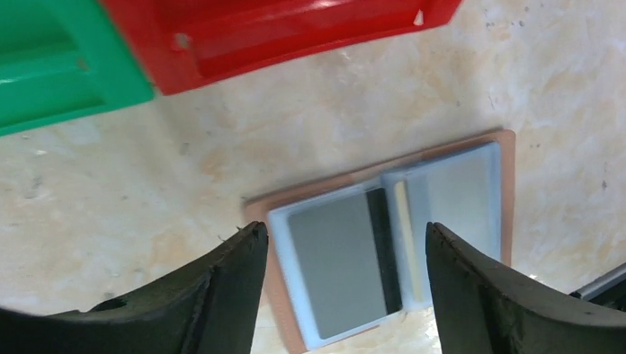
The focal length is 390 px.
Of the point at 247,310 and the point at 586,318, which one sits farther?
the point at 247,310

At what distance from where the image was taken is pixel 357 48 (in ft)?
0.612

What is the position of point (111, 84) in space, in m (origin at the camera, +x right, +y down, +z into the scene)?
(-0.064, -0.030, 0.130)

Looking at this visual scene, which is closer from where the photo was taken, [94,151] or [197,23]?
[197,23]

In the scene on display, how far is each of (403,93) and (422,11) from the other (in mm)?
55

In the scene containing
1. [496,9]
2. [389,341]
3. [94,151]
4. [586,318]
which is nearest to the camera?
[586,318]

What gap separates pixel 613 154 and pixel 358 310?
0.677 feet

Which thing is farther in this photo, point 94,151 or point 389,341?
point 389,341

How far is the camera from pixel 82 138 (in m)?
0.172

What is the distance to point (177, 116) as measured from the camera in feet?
0.584

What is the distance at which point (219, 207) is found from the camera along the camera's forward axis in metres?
0.197

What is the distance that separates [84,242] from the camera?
7.35 inches

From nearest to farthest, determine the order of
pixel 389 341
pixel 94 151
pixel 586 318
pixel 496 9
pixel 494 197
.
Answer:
pixel 586 318 < pixel 94 151 < pixel 496 9 < pixel 494 197 < pixel 389 341

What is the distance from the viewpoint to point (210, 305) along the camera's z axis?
0.290ft

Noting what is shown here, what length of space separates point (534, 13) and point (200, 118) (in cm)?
18.4

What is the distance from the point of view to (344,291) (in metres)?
0.220

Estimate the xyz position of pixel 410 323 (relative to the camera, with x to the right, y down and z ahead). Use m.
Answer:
(0.066, 0.099, 0.255)

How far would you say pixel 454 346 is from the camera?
0.106 meters

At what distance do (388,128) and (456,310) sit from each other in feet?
0.386

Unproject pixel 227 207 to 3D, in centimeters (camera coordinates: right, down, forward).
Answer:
(-4.2, 1.5, 19.7)

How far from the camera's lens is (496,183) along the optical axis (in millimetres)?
220

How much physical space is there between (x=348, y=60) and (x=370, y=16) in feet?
0.145

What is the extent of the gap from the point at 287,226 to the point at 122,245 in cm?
7.8
